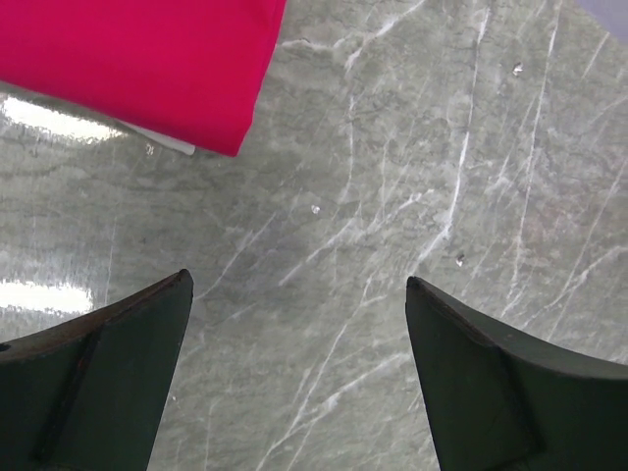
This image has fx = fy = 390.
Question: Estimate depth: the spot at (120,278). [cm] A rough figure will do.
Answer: 25 cm

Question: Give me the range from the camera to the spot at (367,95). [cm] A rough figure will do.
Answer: 31 cm

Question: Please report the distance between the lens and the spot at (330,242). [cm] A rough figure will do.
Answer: 32 cm

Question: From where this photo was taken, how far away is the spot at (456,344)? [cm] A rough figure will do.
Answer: 10 cm

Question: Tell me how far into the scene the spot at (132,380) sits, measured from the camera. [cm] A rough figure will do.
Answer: 10 cm

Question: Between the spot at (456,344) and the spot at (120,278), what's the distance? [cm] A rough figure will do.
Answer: 23 cm

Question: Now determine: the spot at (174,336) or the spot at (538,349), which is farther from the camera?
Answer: The spot at (174,336)

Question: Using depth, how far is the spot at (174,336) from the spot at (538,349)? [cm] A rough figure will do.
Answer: 11 cm

